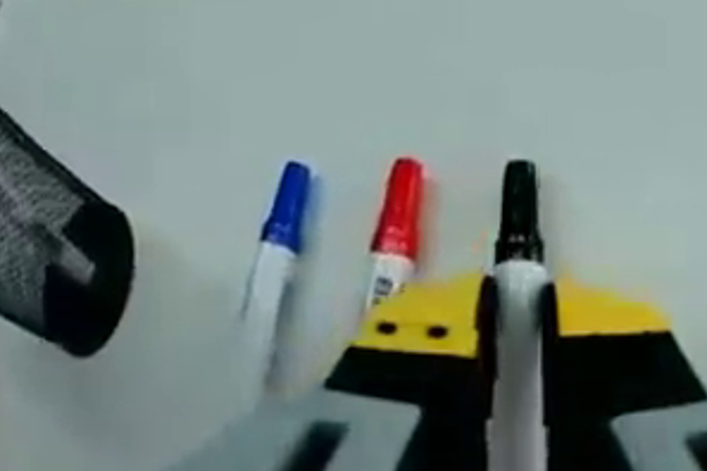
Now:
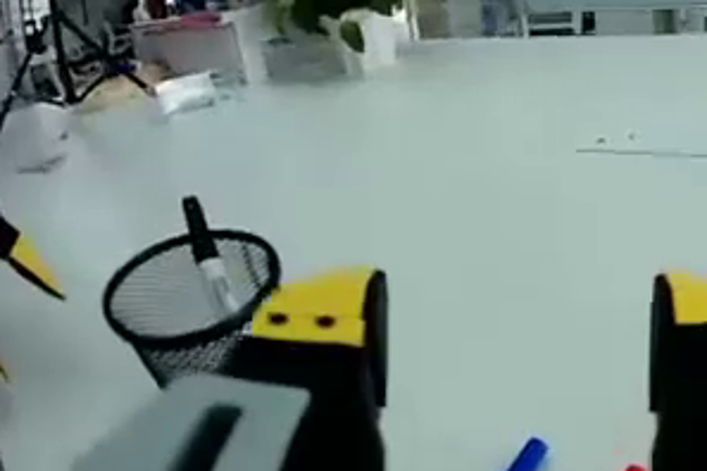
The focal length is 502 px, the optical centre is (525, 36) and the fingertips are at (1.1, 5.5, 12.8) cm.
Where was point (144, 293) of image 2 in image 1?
out of view
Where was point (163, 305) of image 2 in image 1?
out of view
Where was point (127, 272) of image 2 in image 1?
out of view
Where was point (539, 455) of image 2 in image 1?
[302, 183]
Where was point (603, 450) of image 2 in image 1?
[371, 156]
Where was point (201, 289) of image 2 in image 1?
out of view
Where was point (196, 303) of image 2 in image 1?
out of view
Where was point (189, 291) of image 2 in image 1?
out of view
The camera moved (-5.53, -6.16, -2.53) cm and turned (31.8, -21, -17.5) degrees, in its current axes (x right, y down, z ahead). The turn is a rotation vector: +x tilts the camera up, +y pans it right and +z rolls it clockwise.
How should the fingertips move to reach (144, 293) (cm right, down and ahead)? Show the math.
Match in image 1: out of view, so can't triangulate
Estimated depth ~ 15.5 cm
Right of the camera ~ -17.3 cm
Down from the camera ~ 11.7 cm
From the fingertips = (right, down, depth) - fingertips = (-17.3, 11.7, 15.5) - (1.1, 5.5, 12.8) = (-18.4, 6.2, 2.7) cm
If I closed now, would that point be between the fingertips? no
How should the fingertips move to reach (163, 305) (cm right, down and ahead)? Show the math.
Match in image 1: out of view, so can't triangulate
Estimated depth ~ 16.2 cm
Right of the camera ~ -16.8 cm
Down from the camera ~ 12.5 cm
From the fingertips = (right, down, depth) - fingertips = (-16.8, 12.5, 16.2) - (1.1, 5.5, 12.8) = (-17.9, 7.0, 3.4) cm
If I closed now, would that point be between the fingertips? no
